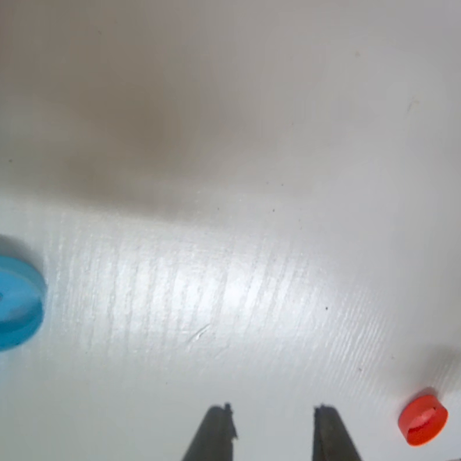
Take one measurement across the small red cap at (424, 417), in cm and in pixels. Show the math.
Actual span ≈ 2.5 cm
Opposite edges: (404, 435), (440, 404)
Apparent span = √((440 - 404)² + (435 - 404)²) = 48 px
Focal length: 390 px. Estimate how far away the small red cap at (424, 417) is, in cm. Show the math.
Depth = focal length · actual span / apparent span = 390 · 2.5 / 48 = 20.3 cm
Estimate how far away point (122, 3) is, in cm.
9.6
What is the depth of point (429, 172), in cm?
14.9
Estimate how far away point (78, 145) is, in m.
0.104
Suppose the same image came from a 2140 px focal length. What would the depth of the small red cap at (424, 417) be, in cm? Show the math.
Depth = focal length · actual span / apparent span = 2140 · 2.5 / 48 = 111.5 cm
